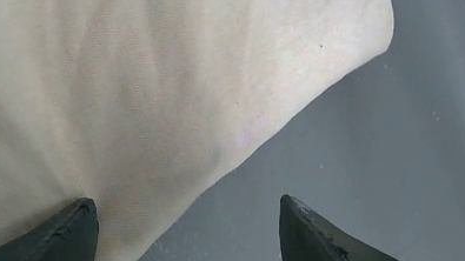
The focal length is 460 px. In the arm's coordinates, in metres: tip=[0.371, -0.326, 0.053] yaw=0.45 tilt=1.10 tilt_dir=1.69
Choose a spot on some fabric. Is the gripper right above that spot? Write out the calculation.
Fabric: at (28, 40)
Where the gripper would land: (162, 209)
Gap right in the picture ≈ -0.051 m
Gap up in the picture ≈ 0.048 m
Picture right, in the arm's axes = (cos(yaw), sin(yaw)) = (cos(0.45), sin(0.45)) = (0.900, 0.435)
Picture up, in the arm's axes = (-sin(yaw), cos(yaw)) = (-0.435, 0.900)
Move = gap right × picture right + gap up × picture up = -0.051 × (0.900, 0.435) + 0.048 × (-0.435, 0.900) = (-0.067, 0.021) m
Goal = tip + move = (0.371, -0.326) + (-0.067, 0.021) = (0.304, -0.305) m
Distance to move = √((-0.067)² + 0.021²) = 0.070 m
Lined up (within 0.02 m)? 0.070 ≥ 0.02, so no
